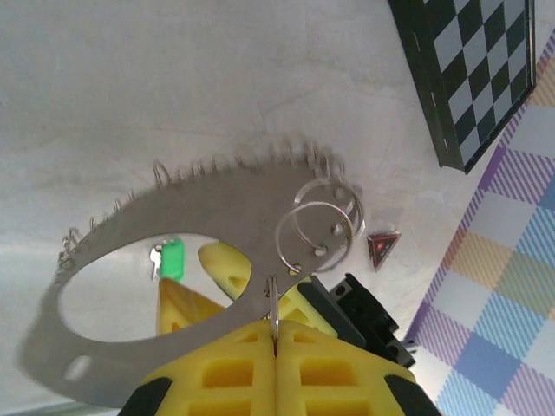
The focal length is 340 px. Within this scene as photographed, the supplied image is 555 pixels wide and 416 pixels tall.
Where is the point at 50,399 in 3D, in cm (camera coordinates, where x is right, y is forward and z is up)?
(-19.3, 29.4, -16.6)

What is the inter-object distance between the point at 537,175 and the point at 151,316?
687mm

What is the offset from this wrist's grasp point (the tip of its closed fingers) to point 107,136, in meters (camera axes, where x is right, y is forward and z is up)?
(-0.120, 0.152, 0.088)

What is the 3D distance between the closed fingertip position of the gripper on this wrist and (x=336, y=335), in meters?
0.046

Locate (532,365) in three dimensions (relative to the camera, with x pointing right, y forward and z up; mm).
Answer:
(447, 578, -268)

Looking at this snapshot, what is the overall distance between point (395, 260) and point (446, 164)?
0.165 meters

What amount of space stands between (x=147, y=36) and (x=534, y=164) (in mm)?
689

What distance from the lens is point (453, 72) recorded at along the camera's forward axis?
0.381 meters

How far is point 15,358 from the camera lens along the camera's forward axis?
0.866 ft

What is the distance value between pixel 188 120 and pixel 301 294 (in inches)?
7.58

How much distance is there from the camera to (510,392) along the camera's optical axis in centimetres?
59.7

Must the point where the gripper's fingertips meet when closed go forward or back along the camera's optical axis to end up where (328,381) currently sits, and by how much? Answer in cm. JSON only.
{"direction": "back", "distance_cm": 2.0}

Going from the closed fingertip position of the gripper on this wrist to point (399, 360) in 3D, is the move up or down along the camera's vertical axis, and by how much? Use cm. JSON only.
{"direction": "down", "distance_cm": 3.2}

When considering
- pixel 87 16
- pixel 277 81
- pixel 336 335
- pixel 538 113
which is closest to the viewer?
pixel 336 335

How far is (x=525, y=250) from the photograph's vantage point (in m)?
0.611

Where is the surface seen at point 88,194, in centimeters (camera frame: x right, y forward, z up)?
(-13.7, 25.1, 1.1)

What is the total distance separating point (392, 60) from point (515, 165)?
43.2 cm

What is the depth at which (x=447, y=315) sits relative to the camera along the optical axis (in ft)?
2.274

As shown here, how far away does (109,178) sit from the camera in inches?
10.08

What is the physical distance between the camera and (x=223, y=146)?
299mm

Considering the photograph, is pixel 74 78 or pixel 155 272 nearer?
pixel 74 78

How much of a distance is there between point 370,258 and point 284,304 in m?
0.390

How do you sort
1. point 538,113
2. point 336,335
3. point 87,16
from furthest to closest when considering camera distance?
point 538,113, point 87,16, point 336,335

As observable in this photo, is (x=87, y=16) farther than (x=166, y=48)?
No

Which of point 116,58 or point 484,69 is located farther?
point 484,69

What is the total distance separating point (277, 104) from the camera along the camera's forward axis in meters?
0.315

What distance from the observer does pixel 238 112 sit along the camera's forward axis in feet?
0.970
